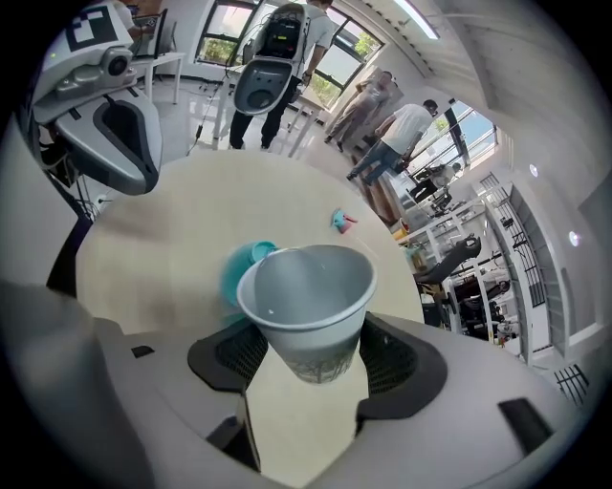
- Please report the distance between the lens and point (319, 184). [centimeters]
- 45 centimeters.
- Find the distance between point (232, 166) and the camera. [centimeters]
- 30 centimeters.
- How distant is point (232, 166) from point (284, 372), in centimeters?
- 44 centimeters.
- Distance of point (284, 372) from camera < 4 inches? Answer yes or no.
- No.
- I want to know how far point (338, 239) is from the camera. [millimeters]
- 382 millimeters.
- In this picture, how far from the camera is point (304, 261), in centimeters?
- 10 centimeters.
